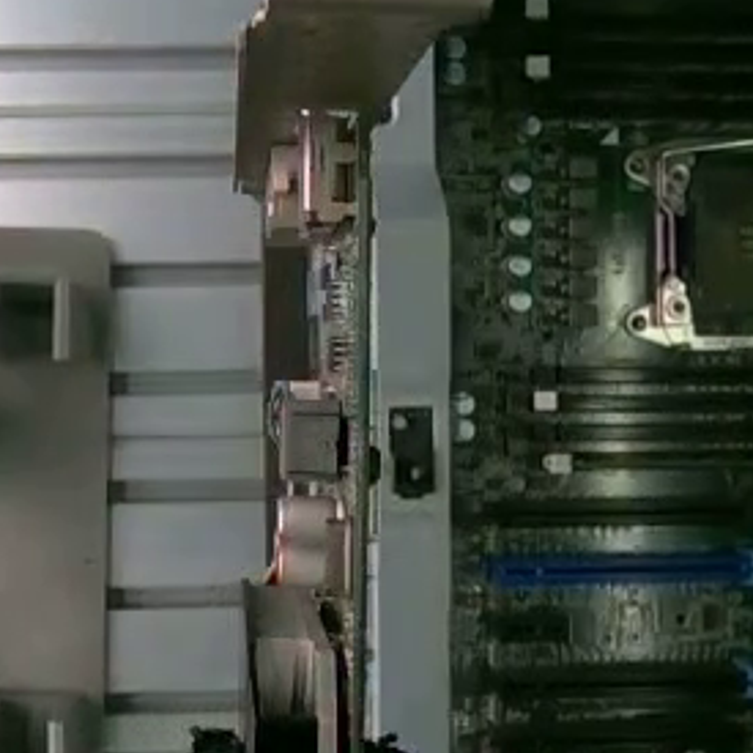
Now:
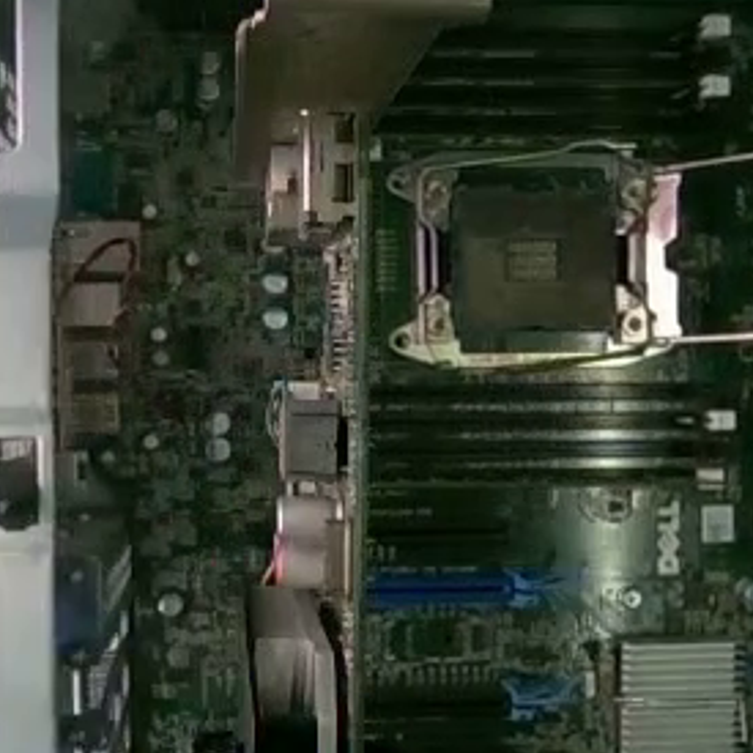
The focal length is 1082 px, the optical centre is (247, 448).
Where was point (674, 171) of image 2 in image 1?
out of view
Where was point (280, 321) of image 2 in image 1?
[524, 304]
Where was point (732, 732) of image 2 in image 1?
out of view
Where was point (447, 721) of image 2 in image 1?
[679, 699]
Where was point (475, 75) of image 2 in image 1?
[711, 60]
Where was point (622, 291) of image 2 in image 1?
out of view
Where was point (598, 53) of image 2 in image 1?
out of view
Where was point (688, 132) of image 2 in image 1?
out of view
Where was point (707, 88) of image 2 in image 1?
out of view
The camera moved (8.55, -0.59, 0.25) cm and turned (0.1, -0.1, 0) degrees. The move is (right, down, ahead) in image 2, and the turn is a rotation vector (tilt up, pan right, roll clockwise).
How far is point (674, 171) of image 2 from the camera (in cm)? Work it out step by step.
Same point in image 1: out of view, so can't triangulate
Depth by eye ≈ 36.8 cm
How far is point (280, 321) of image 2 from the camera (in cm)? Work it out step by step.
Same point in image 1: (524, 304)
Lens distortion: small
Without the rotation = (524, 304) rotated by (-0.1, 0.1, 0) degrees = (526, 306)
Shift in x = 526 − 280 = 246 px
Pixels from centre = 526 − 247 = 279 px
Depth = (focal length × move right − pixels from centre × move ahead) ÷ shift = (1082 × 8.55 − 279 × 0.25) ÷ 246 = (9251.1 − 69.75) ÷ 246 = 9181.35 ÷ 246 = 37.3 cm
